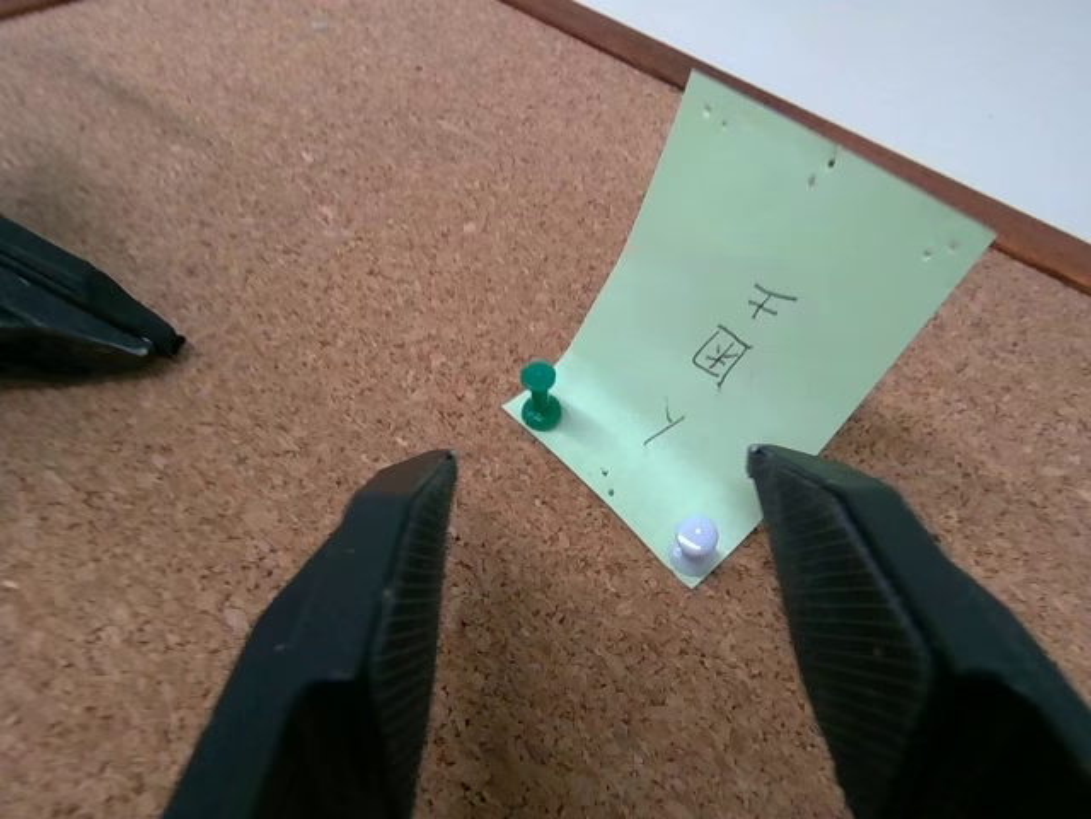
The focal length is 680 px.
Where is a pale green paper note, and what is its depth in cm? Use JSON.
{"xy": [756, 203], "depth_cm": 11.0}
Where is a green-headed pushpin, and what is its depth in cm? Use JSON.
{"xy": [539, 376], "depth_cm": 12.5}
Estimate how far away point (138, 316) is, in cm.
13.0
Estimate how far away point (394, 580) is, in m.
0.071
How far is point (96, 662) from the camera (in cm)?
10.2
